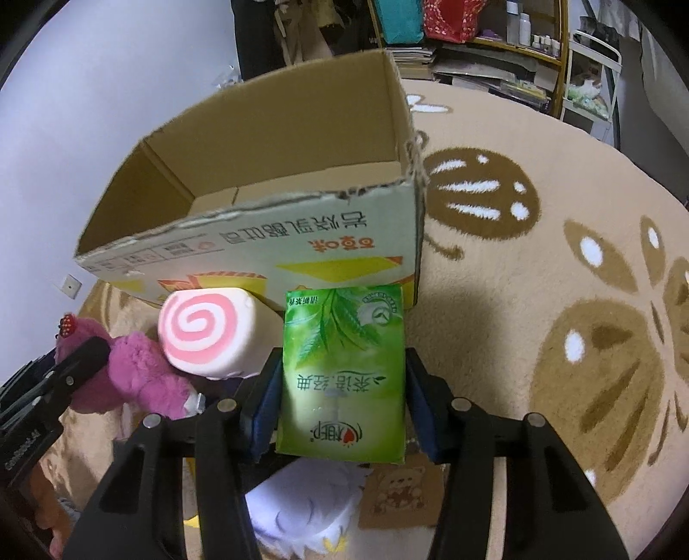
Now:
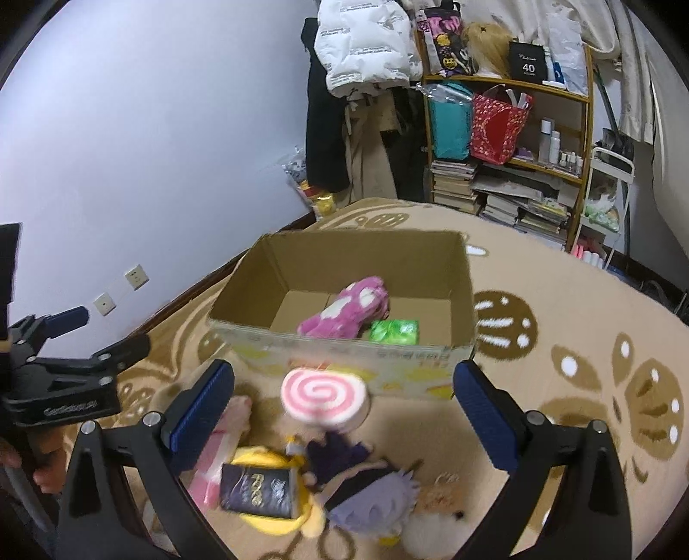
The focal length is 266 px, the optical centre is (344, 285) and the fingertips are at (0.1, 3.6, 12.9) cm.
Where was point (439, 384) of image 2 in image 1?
[385, 280]
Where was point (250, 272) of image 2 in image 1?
[133, 185]
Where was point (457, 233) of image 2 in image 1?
[381, 53]
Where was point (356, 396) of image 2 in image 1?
[240, 323]
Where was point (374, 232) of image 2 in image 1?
[268, 79]
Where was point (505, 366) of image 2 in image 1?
[499, 248]
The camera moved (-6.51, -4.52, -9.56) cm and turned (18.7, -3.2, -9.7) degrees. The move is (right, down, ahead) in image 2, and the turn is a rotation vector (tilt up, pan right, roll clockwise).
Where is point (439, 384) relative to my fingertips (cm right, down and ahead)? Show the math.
Same point in image 1: (385, 280)
Lens distortion: too large to triangulate
Depth by eye ≈ 22.0 cm
Right of the camera ≈ 8.7 cm
Down from the camera ≈ 9.0 cm
Offset = (right, down, depth) - fingertips = (8.7, 9.0, 22.0) - (0.1, 3.6, 12.9) = (8.6, 5.4, 9.1) cm
Between the fingers? no
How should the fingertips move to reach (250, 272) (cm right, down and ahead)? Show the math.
Same point in image 1: (133, 185)
Lens distortion: too large to triangulate
Depth by eye ≈ 30.8 cm
Right of the camera ≈ -11.3 cm
Down from the camera ≈ -1.6 cm
Offset = (right, down, depth) - fingertips = (-11.3, -1.6, 30.8) - (0.1, 3.6, 12.9) = (-11.4, -5.2, 17.9) cm
Between the fingers? no
